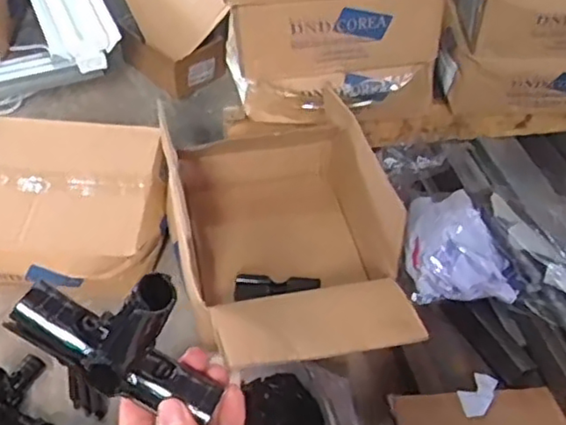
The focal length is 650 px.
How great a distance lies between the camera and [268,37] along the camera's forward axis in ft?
3.096

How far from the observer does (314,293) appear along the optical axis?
91.1cm

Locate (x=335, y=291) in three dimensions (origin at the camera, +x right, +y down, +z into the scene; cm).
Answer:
(7.5, 11.2, 91.7)

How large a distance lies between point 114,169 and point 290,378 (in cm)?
44.2

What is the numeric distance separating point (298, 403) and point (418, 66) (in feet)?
1.788

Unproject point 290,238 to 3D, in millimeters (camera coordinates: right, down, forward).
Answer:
(12, 44, 1103)

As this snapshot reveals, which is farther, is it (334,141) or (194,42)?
(194,42)

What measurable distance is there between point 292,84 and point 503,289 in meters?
0.453

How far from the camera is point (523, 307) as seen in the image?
3.187 ft

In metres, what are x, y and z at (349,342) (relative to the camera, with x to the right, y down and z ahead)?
(0.082, 0.158, 0.792)

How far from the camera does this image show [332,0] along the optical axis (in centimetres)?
90.3

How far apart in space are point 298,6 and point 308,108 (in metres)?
0.185

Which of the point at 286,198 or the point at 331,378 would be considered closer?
the point at 331,378

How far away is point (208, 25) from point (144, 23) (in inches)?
6.55

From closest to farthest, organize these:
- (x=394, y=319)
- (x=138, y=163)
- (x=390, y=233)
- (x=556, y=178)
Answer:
(x=394, y=319)
(x=390, y=233)
(x=138, y=163)
(x=556, y=178)

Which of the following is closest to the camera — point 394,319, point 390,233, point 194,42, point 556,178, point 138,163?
point 394,319

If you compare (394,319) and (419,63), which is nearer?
(394,319)

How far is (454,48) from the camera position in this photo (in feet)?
3.482

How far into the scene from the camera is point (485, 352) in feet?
3.232

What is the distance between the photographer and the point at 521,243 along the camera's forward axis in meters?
0.977

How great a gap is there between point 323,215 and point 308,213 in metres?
0.026

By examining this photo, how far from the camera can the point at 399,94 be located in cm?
106.2

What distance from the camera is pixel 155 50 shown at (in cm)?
136.4
